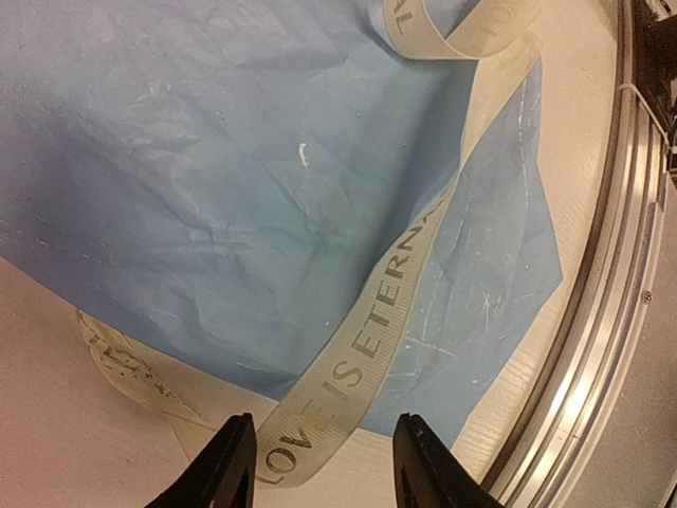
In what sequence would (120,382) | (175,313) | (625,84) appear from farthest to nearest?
1. (625,84)
2. (120,382)
3. (175,313)

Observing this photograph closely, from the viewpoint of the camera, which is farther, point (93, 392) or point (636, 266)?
point (636, 266)

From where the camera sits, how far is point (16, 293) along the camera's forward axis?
0.10 metres

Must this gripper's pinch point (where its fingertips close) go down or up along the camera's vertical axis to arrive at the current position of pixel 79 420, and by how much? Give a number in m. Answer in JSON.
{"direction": "down", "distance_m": 0.018}

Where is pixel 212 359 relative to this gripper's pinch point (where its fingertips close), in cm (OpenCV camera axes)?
(-3.5, -1.9, 0.6)

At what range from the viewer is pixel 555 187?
0.625 feet

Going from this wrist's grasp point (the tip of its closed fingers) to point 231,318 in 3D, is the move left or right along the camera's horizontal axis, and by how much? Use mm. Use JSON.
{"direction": "left", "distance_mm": 29}

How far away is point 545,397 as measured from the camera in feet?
0.59

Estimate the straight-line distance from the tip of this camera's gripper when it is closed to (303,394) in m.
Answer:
0.01

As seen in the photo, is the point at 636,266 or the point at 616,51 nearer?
the point at 636,266

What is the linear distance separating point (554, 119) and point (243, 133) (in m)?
0.20

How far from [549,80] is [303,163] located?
19.9 centimetres

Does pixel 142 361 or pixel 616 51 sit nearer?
pixel 142 361

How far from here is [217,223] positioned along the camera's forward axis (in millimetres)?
96

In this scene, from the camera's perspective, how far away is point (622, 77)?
0.23 metres

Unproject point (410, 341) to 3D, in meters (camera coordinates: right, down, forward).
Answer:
(0.029, 0.034, 0.124)

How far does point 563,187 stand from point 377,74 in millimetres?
155

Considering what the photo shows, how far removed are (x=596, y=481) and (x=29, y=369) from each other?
38.3cm

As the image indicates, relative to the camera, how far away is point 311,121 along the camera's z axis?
106 mm

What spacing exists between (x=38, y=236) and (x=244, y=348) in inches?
2.71

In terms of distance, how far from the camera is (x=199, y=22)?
0.279ft

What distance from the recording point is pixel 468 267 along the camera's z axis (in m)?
0.13

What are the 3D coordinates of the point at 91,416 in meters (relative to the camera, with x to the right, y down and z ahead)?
(-0.095, 0.068, 0.112)

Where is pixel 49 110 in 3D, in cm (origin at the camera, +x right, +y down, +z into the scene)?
(-7.4, -3.6, 7.0)

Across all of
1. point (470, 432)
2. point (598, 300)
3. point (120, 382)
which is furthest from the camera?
point (598, 300)

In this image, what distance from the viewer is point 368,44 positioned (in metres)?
0.11

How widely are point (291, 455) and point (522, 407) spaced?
15.7cm
